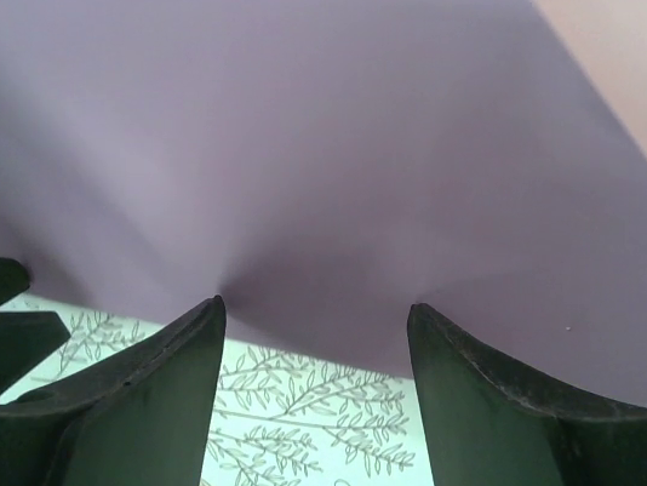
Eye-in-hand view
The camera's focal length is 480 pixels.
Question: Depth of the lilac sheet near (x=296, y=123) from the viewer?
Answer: 16.9 centimetres

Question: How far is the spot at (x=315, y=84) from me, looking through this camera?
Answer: 16.6 centimetres

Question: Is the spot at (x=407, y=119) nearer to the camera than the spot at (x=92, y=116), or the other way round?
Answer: the spot at (x=407, y=119)

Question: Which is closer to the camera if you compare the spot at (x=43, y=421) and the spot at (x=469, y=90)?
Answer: the spot at (x=43, y=421)

